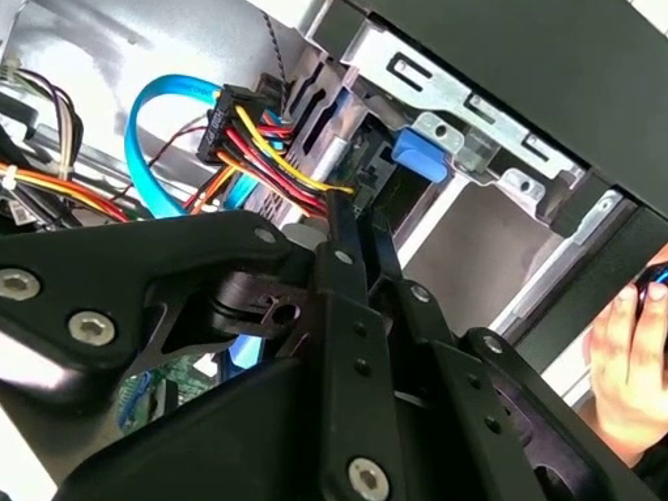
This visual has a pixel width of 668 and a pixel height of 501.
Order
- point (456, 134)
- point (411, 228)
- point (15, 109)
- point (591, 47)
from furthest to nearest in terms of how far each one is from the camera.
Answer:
point (15, 109) → point (411, 228) → point (456, 134) → point (591, 47)

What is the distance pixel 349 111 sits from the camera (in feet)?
0.556

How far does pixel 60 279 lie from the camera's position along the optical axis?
73 mm

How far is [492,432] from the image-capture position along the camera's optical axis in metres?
0.082

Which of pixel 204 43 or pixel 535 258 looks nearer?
pixel 535 258

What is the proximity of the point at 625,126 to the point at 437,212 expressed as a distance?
57mm

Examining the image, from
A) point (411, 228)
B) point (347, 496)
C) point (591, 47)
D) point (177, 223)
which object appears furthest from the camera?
point (411, 228)

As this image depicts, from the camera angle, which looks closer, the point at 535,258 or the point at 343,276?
the point at 343,276

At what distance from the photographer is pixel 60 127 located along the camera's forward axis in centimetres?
22.5

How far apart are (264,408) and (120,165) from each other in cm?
26.0

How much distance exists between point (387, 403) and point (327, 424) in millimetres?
13

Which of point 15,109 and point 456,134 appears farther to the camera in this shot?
point 15,109

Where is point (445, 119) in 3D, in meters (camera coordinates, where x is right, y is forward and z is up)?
(0.032, 0.152, 0.038)

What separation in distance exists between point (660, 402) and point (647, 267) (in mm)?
106

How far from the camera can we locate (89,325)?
6.8 centimetres

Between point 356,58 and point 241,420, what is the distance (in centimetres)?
9.3

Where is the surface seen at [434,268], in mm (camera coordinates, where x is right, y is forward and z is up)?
(51, 266, -9)

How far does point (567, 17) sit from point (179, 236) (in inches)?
4.22

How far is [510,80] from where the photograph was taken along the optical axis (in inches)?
5.27

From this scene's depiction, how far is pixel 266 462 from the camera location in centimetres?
6.8

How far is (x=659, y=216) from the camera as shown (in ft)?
0.534

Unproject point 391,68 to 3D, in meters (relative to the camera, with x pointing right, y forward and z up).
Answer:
(0.014, 0.132, 0.046)

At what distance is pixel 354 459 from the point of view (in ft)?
0.216
